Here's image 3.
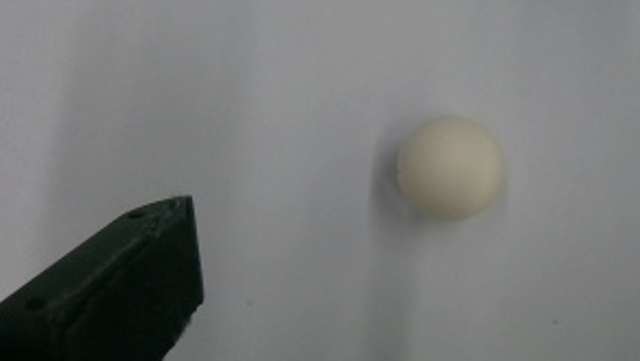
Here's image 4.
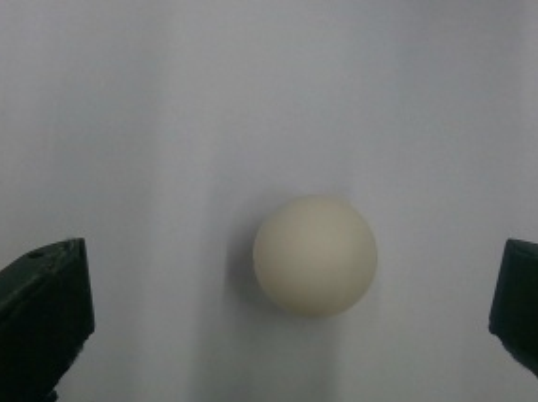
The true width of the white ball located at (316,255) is 3.9 cm.
